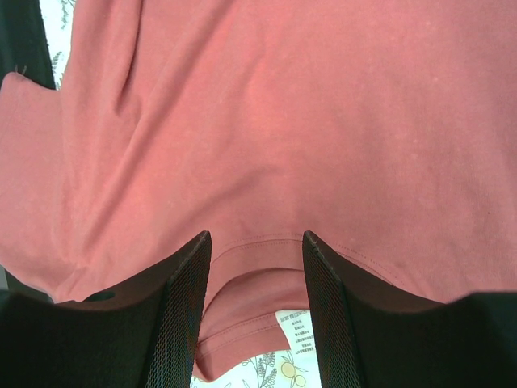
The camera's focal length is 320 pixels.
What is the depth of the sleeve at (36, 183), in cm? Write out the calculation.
Actual size ≈ 19.3 cm
Edge pixels: (36, 84), (36, 288)
Apparent size = 288 − 84 = 204 px
Distance = focal length × actual size ÷ apparent size = 320 × 19.3 ÷ 204 = 30.3 cm
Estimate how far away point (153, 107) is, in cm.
25.5
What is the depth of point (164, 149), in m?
0.255
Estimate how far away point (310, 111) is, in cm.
21.2
